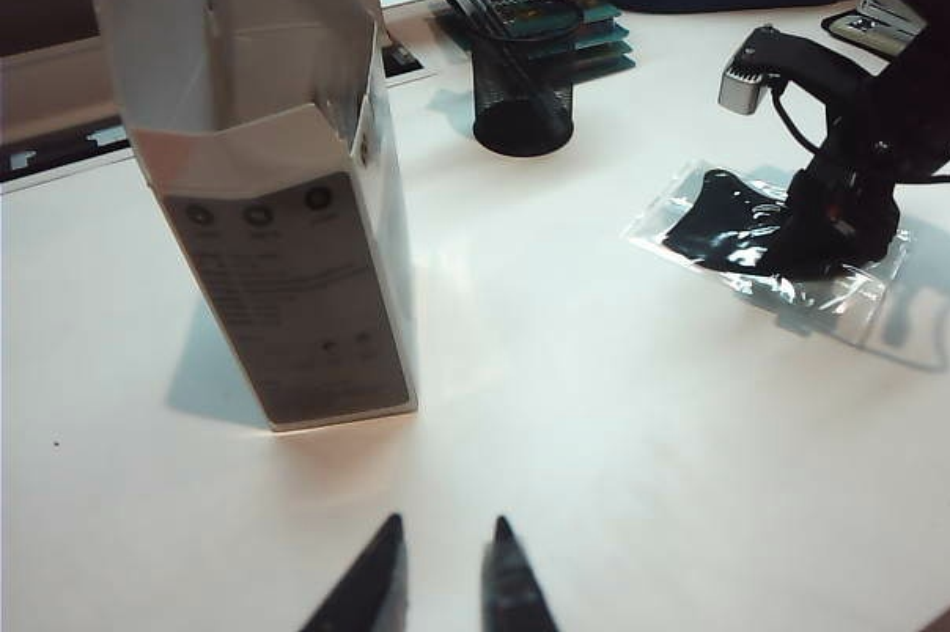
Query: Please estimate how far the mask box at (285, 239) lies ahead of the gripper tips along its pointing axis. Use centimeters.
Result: 19.3 cm
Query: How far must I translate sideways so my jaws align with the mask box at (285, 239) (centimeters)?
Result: 8.7 cm to the left
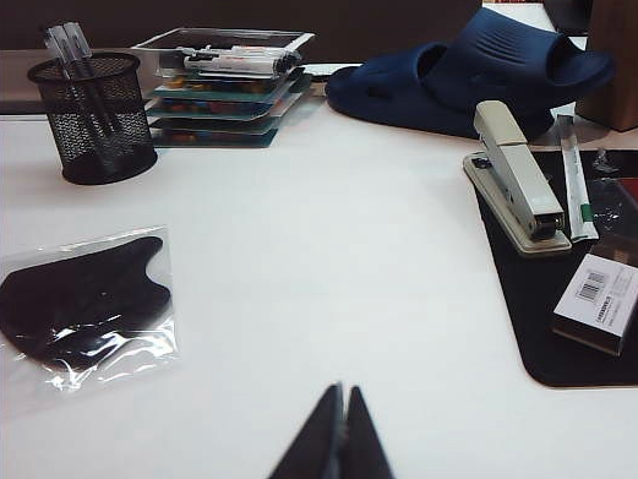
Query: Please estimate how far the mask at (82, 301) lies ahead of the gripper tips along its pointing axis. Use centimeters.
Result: 20.2 cm
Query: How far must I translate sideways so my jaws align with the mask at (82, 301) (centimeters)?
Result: 19.7 cm to the left
